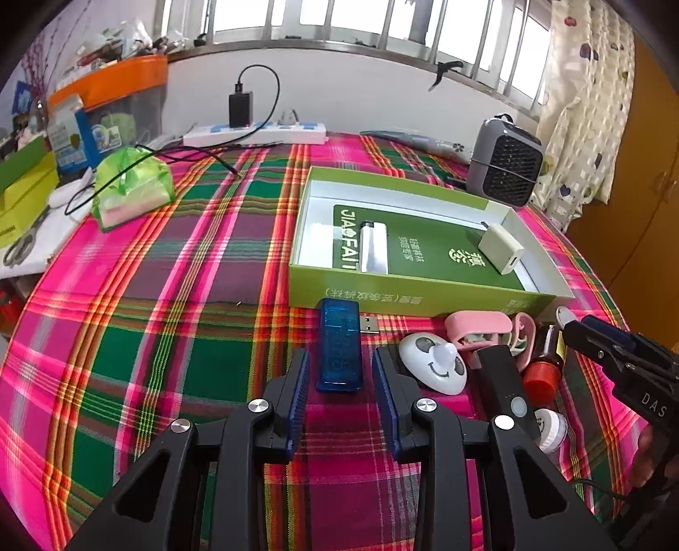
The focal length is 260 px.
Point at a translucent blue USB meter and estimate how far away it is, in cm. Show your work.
Location: (340, 328)
Edges: (320, 345), (360, 345)
Apparent size = 360 - 320 = 40 px
Actual size ≈ 2.1 cm
Depth = focal length · actual size / apparent size = 260 · 2.1 / 40 = 13.7 cm
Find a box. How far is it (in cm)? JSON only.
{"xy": [413, 209], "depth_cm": 26.7}
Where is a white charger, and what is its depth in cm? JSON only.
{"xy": [498, 243], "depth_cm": 21.2}
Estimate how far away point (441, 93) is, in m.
0.516
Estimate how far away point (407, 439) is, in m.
0.067
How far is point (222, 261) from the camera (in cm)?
18.3
